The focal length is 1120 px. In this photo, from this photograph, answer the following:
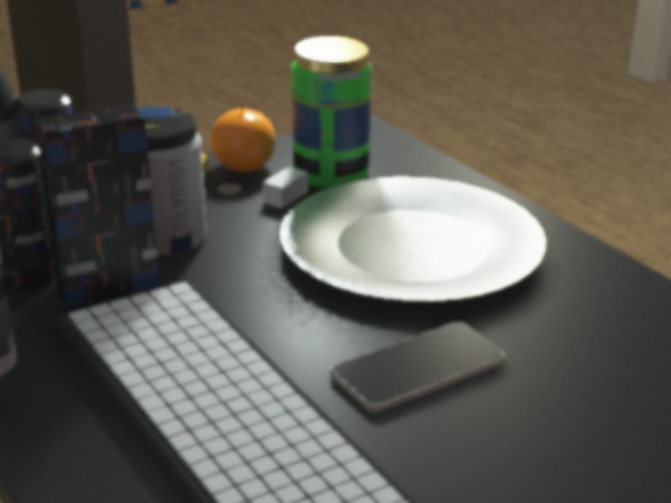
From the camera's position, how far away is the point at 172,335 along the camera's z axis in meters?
0.974

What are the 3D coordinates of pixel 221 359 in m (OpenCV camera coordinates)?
(-0.095, 0.090, 0.941)

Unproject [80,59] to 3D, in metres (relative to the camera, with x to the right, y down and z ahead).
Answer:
(-0.547, -0.412, 2.485)

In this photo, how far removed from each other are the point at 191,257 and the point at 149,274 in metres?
0.086

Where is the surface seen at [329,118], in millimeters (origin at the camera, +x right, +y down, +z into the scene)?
(-6, -144, 1229)

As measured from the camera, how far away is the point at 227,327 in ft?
3.233

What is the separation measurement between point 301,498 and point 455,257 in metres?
0.410

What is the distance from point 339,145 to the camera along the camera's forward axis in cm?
124.4

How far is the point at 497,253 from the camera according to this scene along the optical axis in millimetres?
1133

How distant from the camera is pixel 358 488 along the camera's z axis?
79.5cm

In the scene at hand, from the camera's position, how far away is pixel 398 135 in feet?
4.662

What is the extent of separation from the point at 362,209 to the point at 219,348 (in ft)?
1.040

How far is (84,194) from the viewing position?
99.0cm

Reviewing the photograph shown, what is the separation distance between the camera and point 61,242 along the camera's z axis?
3.278ft

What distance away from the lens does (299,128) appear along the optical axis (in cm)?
125.3
